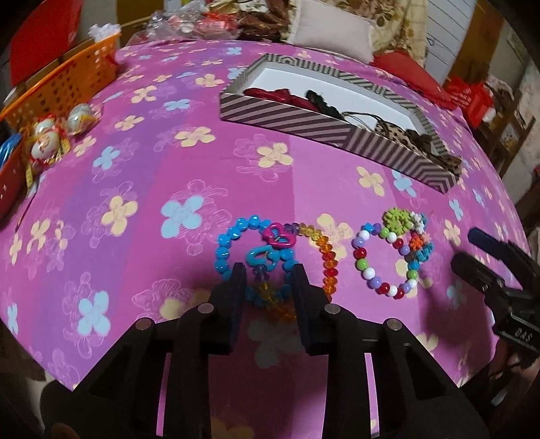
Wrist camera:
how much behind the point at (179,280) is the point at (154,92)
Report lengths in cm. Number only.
11.4
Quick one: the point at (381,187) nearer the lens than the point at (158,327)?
No.
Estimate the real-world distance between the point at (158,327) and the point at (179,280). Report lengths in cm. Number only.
6.3
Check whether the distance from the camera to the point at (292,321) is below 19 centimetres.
Yes.
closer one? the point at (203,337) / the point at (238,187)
point at (203,337)
